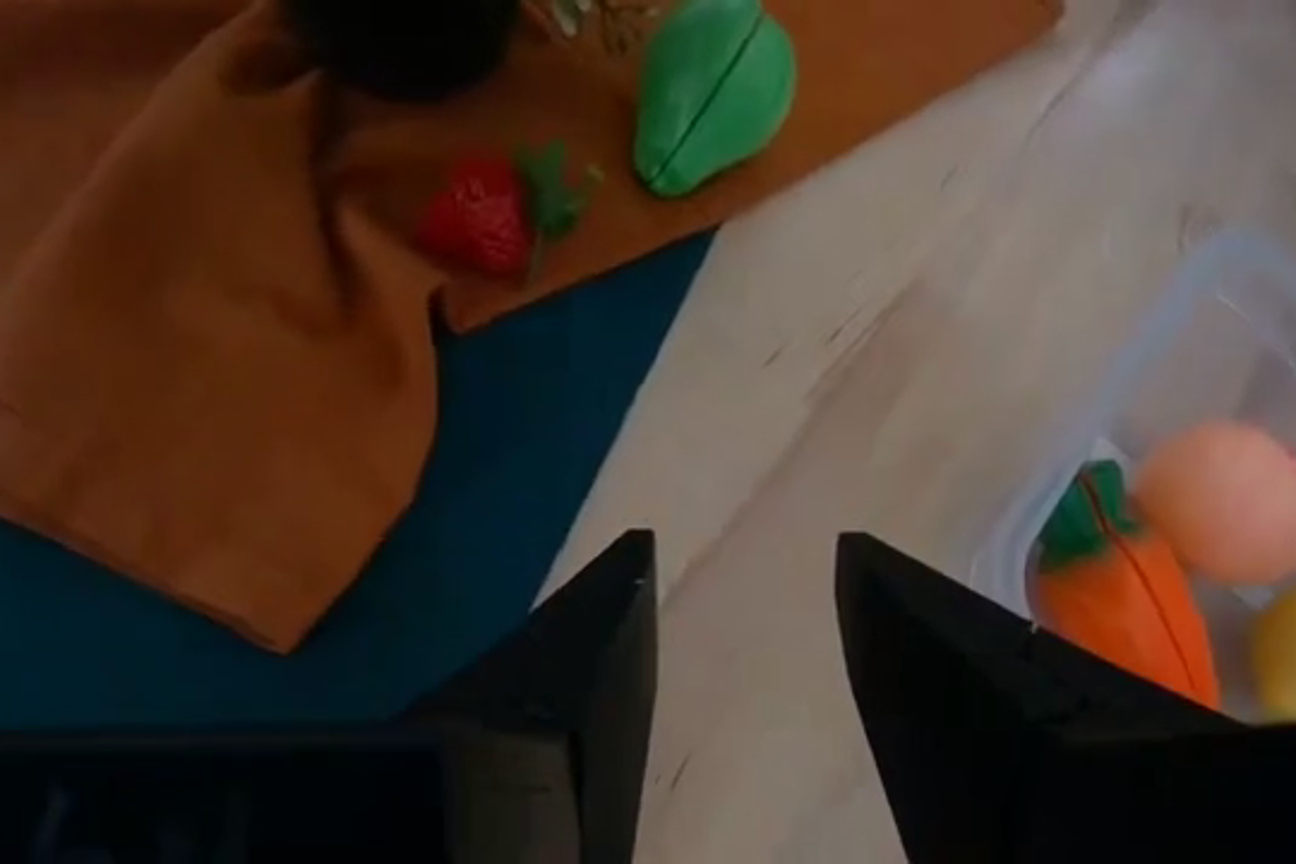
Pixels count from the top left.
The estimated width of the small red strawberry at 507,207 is 3.3 cm.
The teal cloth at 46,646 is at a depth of 17.2 cm.
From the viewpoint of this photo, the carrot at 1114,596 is 21.8 cm away.
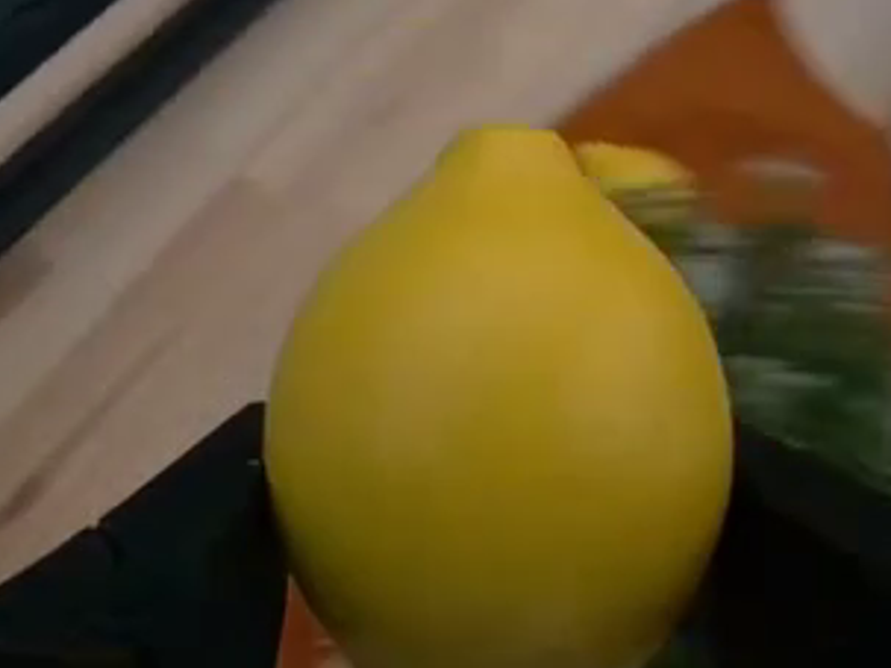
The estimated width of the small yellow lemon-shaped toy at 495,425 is 4.6 cm.
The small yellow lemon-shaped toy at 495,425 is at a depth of 7.9 cm.
